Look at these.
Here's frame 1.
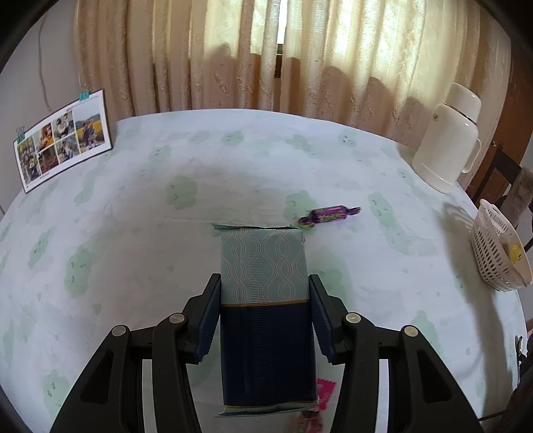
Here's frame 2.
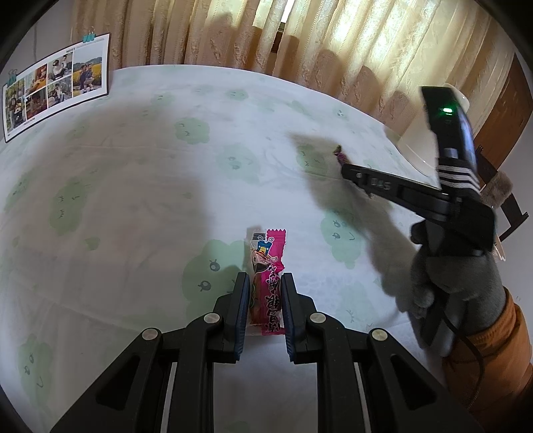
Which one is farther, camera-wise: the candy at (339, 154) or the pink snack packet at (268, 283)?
the candy
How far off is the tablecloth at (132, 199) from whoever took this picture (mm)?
144 millimeters
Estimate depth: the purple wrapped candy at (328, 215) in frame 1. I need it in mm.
226 millimeters
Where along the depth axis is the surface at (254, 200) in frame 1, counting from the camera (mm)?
243 millimeters
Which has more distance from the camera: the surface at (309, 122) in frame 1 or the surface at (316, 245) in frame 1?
the surface at (309, 122) in frame 1
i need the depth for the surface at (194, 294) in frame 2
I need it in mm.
118 millimeters
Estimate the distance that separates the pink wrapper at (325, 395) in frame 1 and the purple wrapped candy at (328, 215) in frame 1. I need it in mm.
182 millimeters
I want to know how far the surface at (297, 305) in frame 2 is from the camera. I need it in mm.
85 millimeters
